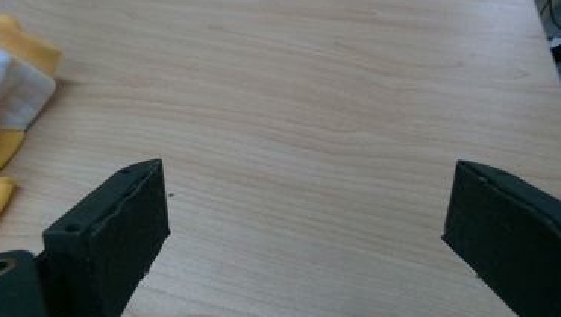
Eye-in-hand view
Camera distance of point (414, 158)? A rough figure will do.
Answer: It's roughly 19 centimeters from the lens.
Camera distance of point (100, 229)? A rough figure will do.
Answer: It's roughly 6 centimeters from the lens.
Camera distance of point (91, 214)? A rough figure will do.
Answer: It's roughly 7 centimeters from the lens.
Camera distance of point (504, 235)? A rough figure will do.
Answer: It's roughly 7 centimeters from the lens.
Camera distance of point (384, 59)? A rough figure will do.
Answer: It's roughly 25 centimeters from the lens.
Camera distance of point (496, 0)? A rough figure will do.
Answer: It's roughly 30 centimeters from the lens.
